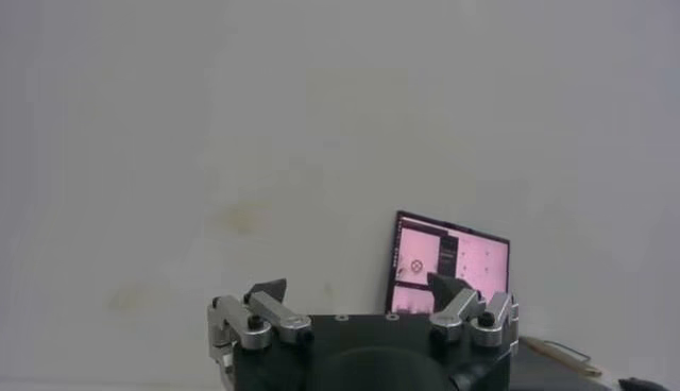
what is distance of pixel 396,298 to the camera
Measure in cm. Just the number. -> 76.1
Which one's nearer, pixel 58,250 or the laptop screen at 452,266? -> pixel 58,250
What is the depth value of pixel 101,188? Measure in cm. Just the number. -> 59.3
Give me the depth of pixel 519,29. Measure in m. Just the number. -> 0.940
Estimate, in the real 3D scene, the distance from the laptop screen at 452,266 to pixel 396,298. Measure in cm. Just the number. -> 16.8
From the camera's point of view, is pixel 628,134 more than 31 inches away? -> yes
